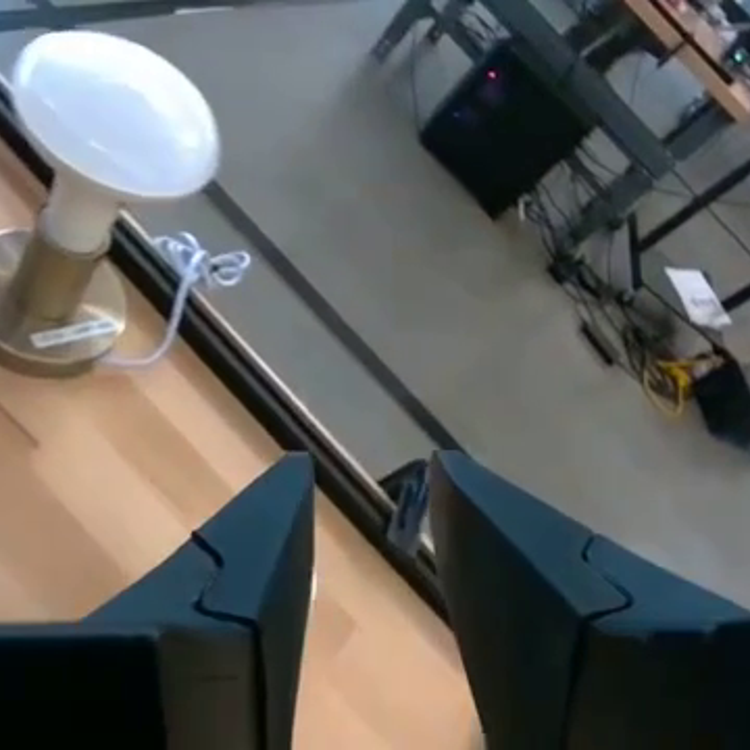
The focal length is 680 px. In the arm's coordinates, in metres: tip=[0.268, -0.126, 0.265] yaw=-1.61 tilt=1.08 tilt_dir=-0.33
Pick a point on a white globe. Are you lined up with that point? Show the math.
White globe: at (107, 126)
Spot straight below the gripper: (46, 736)
Offset right in the picture ≈ -0.057 m (as if seen from straight overhead; perspective puts the point's pixel right of the landing spot)
Offset up in the picture ≈ 0.204 m
Picture right, in the arm's axes = (cos(yaw), sin(yaw)) = (cos(-1.61), sin(-1.61)) = (-0.039, -0.999)
Picture up, in the arm's axes = (-sin(yaw), cos(yaw)) = (0.999, -0.039)
Move = offset right × picture right + offset up × picture up = -0.057 × (-0.039, -0.999) + 0.204 × (0.999, -0.039) = (0.206, 0.049) m
Target = tip + move = (0.268, -0.126) + (0.206, 0.049) = (0.474, -0.077) m
Length of the move = √(0.206² + 0.049²) = 0.212 m
Lined up (within 0.02 m)? 0.212 ≥ 0.02, so no
